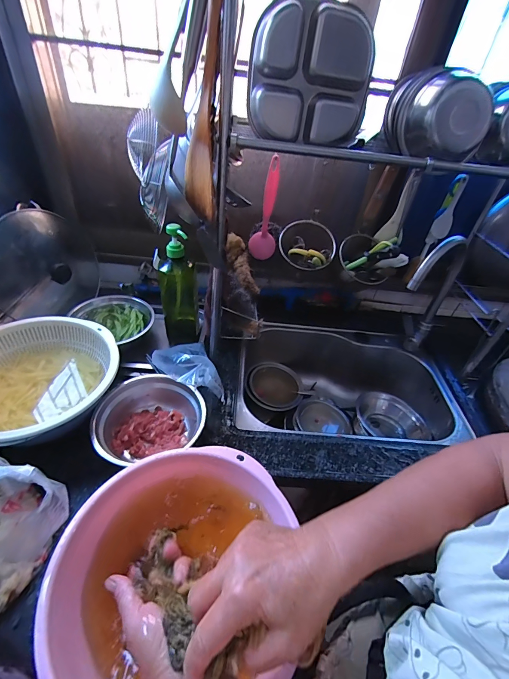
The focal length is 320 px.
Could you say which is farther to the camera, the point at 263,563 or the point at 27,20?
the point at 27,20

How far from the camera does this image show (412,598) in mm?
304

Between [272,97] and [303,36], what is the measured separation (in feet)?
0.274

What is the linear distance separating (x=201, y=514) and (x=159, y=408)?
241 millimetres

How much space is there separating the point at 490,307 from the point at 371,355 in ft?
1.216

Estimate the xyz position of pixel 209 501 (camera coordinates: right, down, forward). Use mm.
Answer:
(-65, 236, 468)

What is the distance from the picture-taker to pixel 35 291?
0.757m

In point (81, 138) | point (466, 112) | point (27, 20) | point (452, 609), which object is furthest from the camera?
point (81, 138)

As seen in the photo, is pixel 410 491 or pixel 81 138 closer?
pixel 410 491

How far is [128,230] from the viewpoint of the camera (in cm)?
83.5

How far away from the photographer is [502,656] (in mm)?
188

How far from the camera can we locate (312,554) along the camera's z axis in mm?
259

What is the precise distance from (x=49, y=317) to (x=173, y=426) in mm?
328

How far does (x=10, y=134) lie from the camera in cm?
66.8

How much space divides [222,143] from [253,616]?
1.712ft

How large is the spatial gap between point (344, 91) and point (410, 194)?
0.306 metres

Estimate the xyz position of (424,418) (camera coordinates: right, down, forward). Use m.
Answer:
(0.433, 0.202, 0.820)

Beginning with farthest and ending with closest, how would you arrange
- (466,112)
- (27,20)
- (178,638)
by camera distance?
(27,20) > (466,112) > (178,638)

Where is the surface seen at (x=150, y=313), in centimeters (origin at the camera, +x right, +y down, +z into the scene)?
(-25.8, -6.3, 79.8)

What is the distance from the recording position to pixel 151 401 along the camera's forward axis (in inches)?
24.93

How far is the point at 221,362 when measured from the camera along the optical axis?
0.754 m

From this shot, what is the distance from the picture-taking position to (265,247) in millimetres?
771

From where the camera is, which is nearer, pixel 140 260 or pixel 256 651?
pixel 256 651
